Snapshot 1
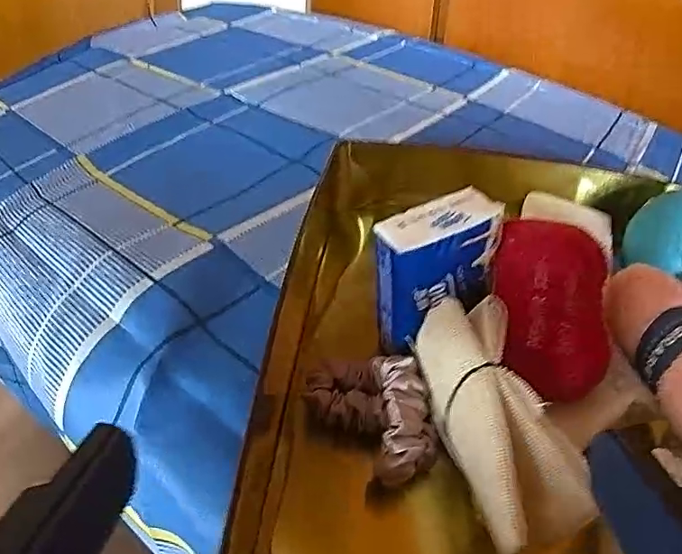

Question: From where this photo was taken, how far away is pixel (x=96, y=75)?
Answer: approx. 53.3 cm

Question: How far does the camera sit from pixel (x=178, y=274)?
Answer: approx. 29.7 cm

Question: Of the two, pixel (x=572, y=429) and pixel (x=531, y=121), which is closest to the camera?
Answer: pixel (x=572, y=429)

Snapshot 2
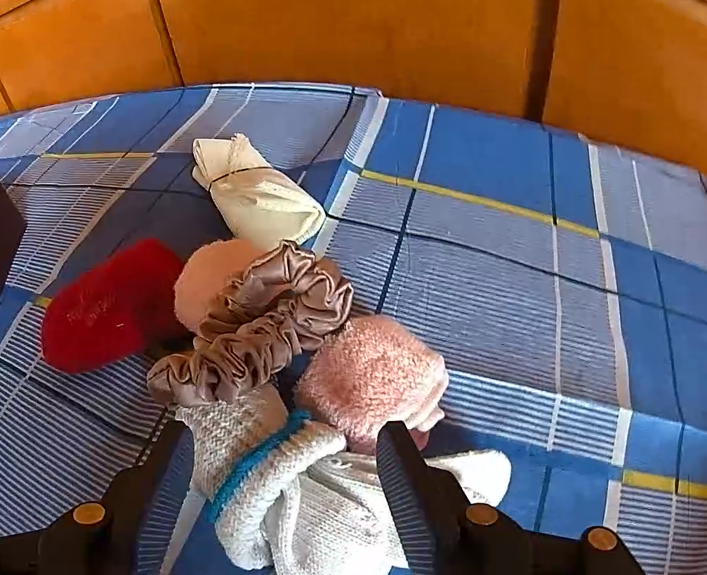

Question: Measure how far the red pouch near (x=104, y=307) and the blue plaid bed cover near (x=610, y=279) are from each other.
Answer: approx. 28.0 cm

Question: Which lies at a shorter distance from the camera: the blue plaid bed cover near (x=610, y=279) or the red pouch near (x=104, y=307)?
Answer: the red pouch

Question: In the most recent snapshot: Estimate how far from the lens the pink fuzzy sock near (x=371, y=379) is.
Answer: approx. 14.7 cm

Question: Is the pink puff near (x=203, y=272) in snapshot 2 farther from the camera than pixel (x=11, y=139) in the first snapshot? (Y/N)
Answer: N

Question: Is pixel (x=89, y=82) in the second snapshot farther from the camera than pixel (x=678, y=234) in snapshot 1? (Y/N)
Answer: Y

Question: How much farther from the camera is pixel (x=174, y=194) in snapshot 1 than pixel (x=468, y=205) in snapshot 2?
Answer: 10.1 cm

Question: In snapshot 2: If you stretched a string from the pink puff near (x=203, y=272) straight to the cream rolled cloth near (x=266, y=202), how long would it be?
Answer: approx. 6.4 cm

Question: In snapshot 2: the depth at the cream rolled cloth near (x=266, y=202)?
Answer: approx. 22.4 cm

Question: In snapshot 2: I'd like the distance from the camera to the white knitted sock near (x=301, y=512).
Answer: approx. 11.5 cm

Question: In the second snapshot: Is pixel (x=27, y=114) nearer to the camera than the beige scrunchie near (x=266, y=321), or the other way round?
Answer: the beige scrunchie near (x=266, y=321)

